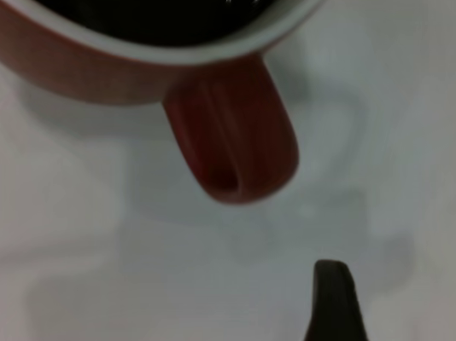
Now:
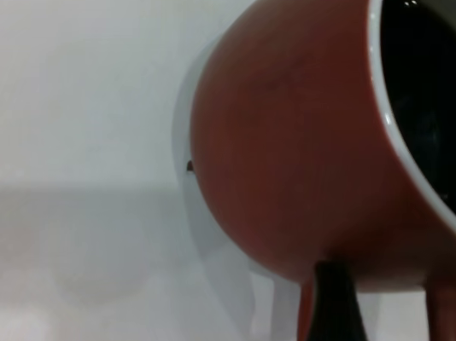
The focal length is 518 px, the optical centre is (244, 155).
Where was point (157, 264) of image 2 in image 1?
out of view
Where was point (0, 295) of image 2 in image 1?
out of view
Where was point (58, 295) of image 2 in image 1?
out of view
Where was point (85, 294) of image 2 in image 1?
out of view
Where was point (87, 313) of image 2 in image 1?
out of view
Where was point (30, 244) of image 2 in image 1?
out of view
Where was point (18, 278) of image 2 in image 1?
out of view
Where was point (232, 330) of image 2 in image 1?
out of view
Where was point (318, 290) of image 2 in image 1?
on the gripper
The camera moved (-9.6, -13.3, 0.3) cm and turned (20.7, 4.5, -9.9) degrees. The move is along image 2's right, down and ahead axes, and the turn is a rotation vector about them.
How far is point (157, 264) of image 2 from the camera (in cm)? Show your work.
Match in image 1: out of view, so can't triangulate
Depth by eye: about 16.2 cm
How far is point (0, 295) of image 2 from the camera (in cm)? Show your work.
Match in image 1: out of view, so can't triangulate
Depth by eye: about 14.4 cm
